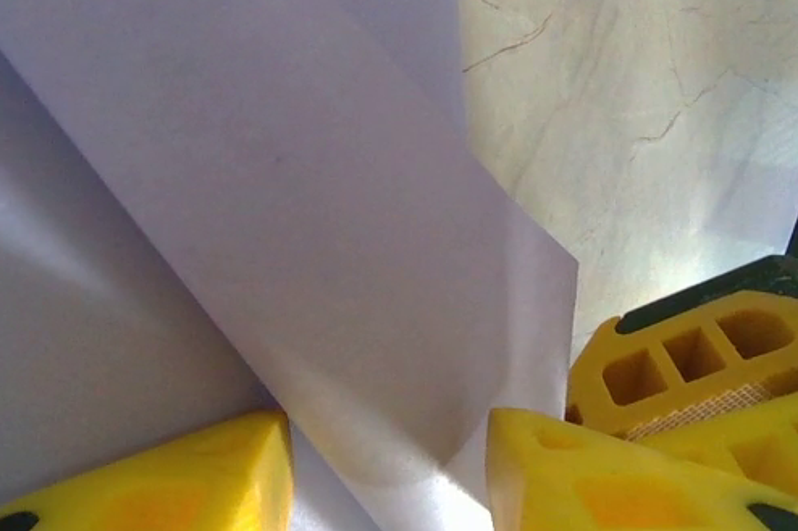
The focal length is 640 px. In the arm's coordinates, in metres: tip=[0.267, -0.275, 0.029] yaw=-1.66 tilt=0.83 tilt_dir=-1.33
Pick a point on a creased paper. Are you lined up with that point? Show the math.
Creased paper: pixel (278, 170)
Spot straight below the gripper: (375, 437)
Offset right in the image ≈ -0.013 m
Offset up in the image ≈ 0.041 m
Image right, in the arm's axes = (cos(yaw), sin(yaw)) = (cos(-1.66), sin(-1.66)) = (-0.089, -0.996)
Image up, in the arm's axes = (-sin(yaw), cos(yaw)) = (0.996, -0.089)
Move = offset right × image right + offset up × image up = -0.013 × (-0.089, -0.996) + 0.041 × (0.996, -0.089) = (0.042, 0.009) m
Target = tip + move = (0.267, -0.275) + (0.042, 0.009) = (0.309, -0.266) m
Length of the move = √(0.042² + 0.009²) = 0.043 m
Lined up (within 0.02 m)? 0.043 ≥ 0.02, so no
